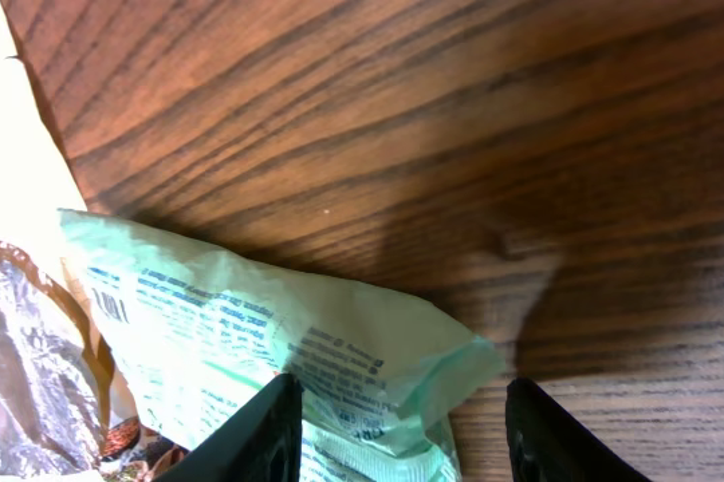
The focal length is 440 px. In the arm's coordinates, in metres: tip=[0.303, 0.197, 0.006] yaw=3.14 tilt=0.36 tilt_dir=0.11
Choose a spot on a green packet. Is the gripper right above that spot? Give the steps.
Green packet: at (215, 320)
Going straight down, the gripper lands at: (415, 398)
Gap right in the image ≈ -0.052 m
Gap up in the image ≈ 0.009 m
Image right, in the arm's axes = (cos(yaw), sin(yaw)) = (cos(3.14), sin(3.14)) = (-1.000, 0.002)
Image up, in the arm's axes = (-sin(yaw), cos(yaw)) = (-0.002, -1.000)
Move = gap right × image right + gap up × image up = -0.052 × (-1.000, 0.002) + 0.009 × (-0.002, -1.000) = (0.052, -0.009) m
Goal = tip + move = (0.303, 0.197) + (0.052, -0.009) = (0.355, 0.188) m
Length of the move = √(0.052² + (-0.009)²) = 0.053 m
Lined up (within 0.02 m)? 0.053 ≥ 0.02, so no
